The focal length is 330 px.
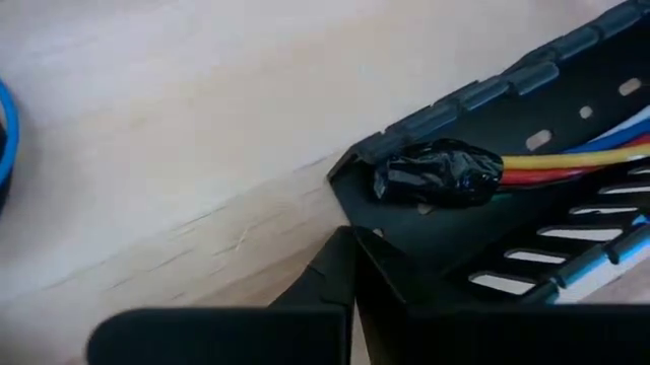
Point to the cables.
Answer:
(579, 157)

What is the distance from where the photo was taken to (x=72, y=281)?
9.3cm

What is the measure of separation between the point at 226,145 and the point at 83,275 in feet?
0.181

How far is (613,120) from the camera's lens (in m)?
0.111

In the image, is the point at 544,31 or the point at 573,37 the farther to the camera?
the point at 544,31

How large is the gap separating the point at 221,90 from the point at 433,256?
0.084 meters

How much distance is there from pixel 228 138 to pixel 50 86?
53mm

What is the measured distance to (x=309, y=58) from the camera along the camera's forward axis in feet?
0.355

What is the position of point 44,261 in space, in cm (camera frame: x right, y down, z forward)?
(-8.1, 2.2, 9.2)

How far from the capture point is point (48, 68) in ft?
0.316

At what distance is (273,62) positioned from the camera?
0.349 ft

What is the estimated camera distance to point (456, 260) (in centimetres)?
10.4

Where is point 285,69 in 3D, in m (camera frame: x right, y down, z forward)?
(-0.014, -0.038, 0.107)

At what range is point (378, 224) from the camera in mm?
102

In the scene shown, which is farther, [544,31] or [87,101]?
[544,31]

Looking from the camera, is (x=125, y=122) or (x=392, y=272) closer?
(x=392, y=272)

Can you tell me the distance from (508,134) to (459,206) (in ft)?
0.103

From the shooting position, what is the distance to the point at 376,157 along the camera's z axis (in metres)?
0.092
